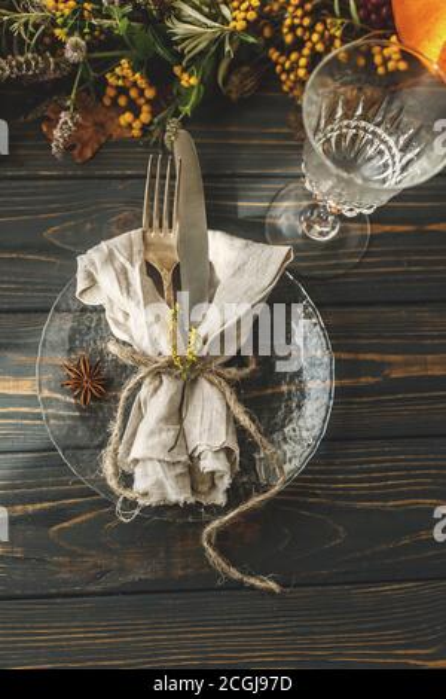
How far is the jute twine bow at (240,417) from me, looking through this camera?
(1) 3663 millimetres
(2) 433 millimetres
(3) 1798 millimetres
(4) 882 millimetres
4

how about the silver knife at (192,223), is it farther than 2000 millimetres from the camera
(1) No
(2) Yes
1

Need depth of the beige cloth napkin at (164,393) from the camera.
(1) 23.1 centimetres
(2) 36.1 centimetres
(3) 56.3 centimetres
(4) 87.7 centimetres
4

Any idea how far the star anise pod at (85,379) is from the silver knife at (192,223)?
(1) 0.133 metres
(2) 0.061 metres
1

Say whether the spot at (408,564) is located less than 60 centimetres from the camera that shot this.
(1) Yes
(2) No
2

